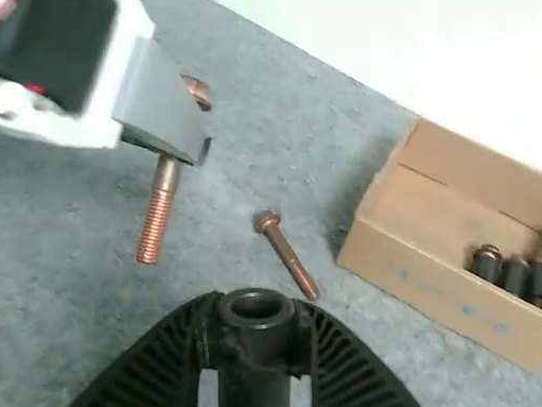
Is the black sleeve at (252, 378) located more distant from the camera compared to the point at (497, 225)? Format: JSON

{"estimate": false}

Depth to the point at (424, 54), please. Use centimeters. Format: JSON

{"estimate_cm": 48.7}

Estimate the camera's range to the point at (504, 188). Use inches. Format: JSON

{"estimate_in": 16.0}

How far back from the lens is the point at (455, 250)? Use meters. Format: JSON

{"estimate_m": 0.377}

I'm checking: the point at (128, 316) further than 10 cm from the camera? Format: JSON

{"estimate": true}

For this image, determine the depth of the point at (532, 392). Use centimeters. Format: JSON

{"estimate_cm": 30.0}

